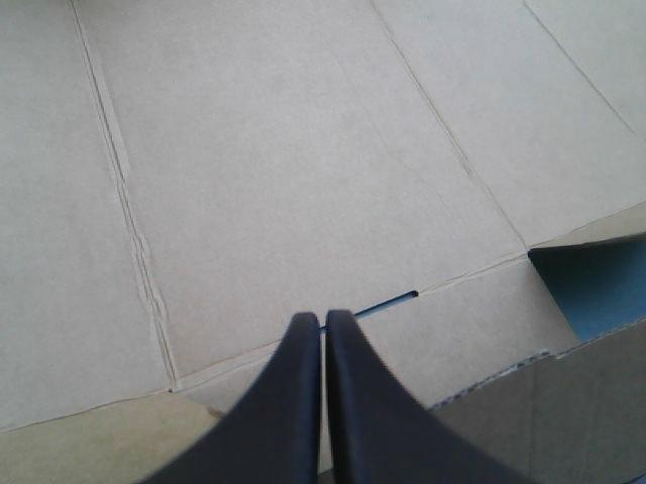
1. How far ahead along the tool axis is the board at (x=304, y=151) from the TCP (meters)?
0.174 m more.
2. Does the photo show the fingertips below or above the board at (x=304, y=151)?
In the photo, the fingertips are below the board at (x=304, y=151).
